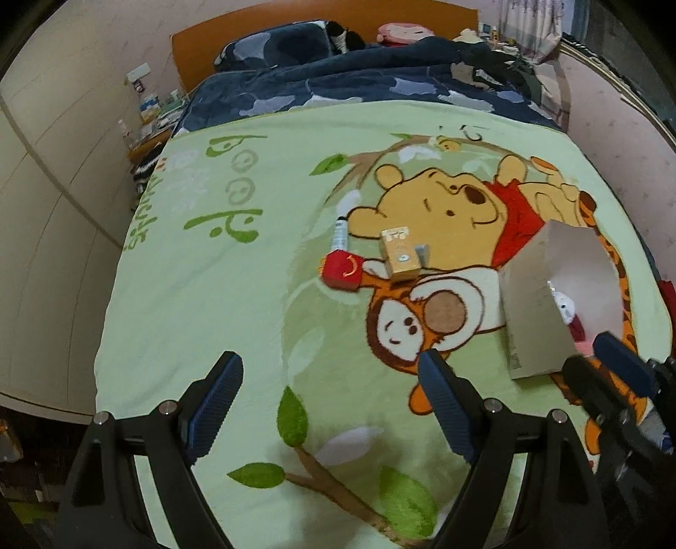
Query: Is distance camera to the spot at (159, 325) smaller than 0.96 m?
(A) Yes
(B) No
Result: (A)
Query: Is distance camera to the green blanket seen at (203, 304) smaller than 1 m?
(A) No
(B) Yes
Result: (B)
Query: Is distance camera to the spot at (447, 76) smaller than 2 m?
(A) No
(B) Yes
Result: (B)
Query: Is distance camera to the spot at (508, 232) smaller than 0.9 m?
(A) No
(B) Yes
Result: (B)
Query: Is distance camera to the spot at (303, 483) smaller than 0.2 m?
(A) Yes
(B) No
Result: (B)
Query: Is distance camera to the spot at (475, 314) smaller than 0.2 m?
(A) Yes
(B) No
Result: (B)
